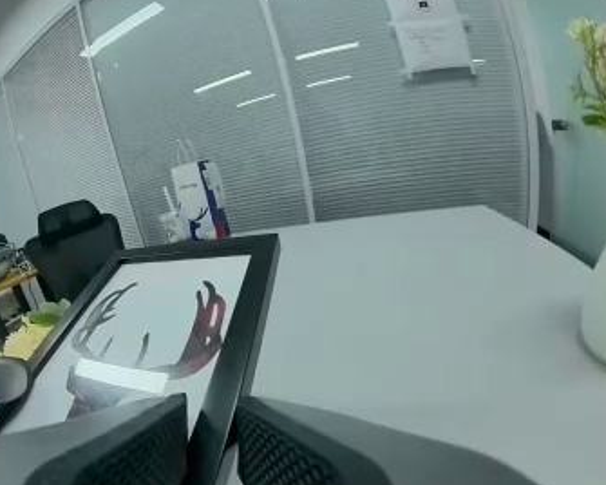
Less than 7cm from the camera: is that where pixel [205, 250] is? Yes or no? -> no
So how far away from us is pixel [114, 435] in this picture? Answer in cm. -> 5.5
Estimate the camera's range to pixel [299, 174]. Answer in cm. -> 136.4
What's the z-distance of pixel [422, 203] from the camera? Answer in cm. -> 133.2
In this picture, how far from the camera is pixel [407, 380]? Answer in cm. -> 26.1
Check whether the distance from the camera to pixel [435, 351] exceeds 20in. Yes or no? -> no
